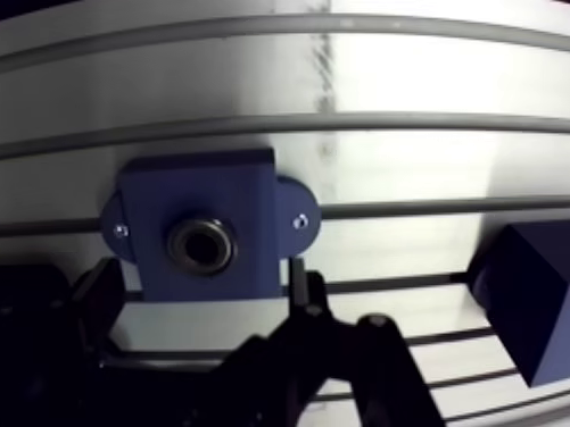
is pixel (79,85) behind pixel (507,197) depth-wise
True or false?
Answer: False.
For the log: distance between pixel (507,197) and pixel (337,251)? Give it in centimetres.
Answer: Roughly 11.3 centimeters.
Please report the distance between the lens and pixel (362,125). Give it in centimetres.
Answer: Roughly 22.1 centimeters.
